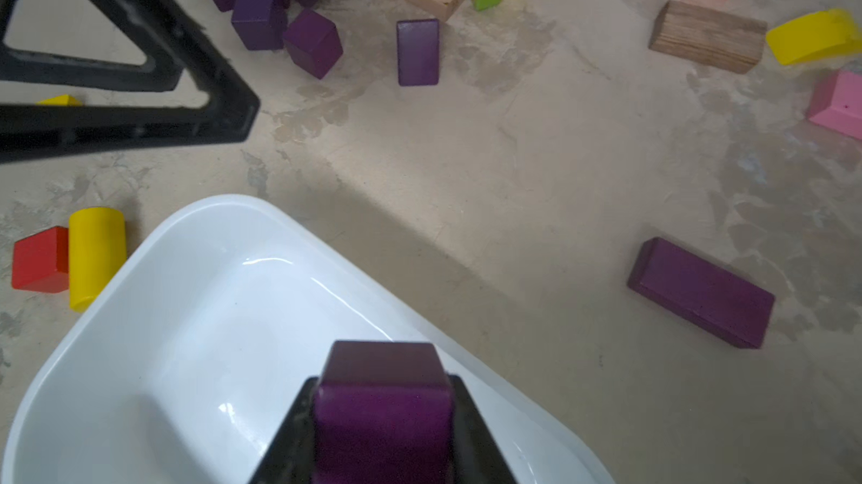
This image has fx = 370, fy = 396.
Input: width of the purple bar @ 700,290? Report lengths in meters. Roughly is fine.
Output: roughly 0.03 meters
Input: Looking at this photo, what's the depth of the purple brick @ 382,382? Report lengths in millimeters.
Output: It's about 79 millimeters away.
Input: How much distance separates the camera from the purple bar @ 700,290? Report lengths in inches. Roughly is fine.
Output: The purple bar @ 700,290 sits about 8 inches away.
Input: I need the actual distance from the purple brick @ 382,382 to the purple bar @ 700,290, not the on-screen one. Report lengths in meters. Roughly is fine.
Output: 0.20 meters or so.
